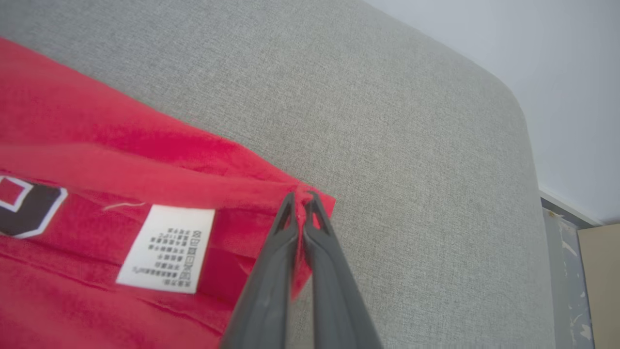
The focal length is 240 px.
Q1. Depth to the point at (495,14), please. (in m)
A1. approx. 0.390 metres

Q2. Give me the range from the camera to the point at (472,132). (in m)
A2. approx. 0.256 metres

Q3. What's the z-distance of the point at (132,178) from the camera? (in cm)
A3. approx. 13.3 centimetres

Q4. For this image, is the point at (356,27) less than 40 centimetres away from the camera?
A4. yes

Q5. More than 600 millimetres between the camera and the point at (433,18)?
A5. no

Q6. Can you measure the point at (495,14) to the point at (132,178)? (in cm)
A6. approx. 57.7 centimetres

